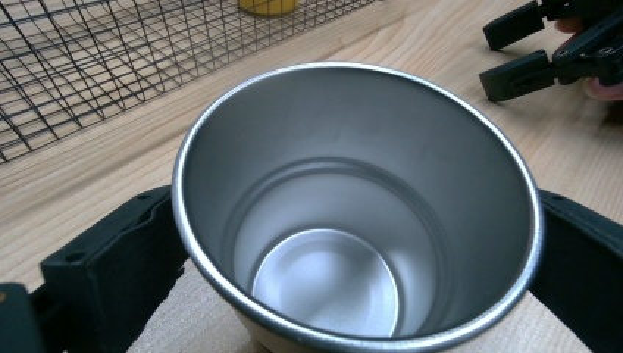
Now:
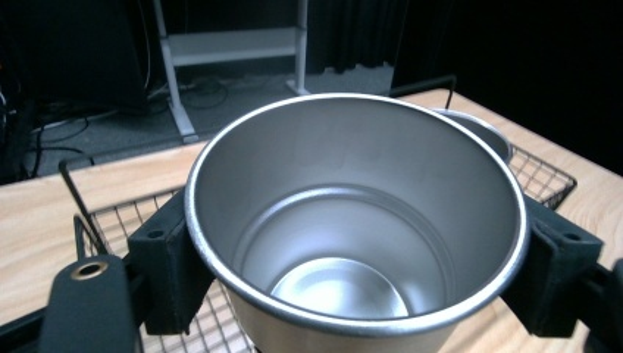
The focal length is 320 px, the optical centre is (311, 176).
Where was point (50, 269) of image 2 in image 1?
out of view
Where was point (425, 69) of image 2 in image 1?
out of view
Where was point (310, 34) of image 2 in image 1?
out of view
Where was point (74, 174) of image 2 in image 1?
out of view
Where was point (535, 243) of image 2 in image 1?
on the gripper
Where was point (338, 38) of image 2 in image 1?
out of view
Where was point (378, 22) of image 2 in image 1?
out of view
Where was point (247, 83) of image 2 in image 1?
out of view
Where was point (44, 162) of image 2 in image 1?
out of view
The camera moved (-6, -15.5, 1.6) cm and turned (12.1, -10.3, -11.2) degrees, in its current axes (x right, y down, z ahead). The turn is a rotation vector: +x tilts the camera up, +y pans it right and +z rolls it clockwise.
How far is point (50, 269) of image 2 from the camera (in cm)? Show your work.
Match in image 1: out of view, so can't triangulate
Depth by eye ≈ 26.0 cm
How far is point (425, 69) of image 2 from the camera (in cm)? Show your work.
Match in image 1: out of view, so can't triangulate
Depth by eye ≈ 135.8 cm
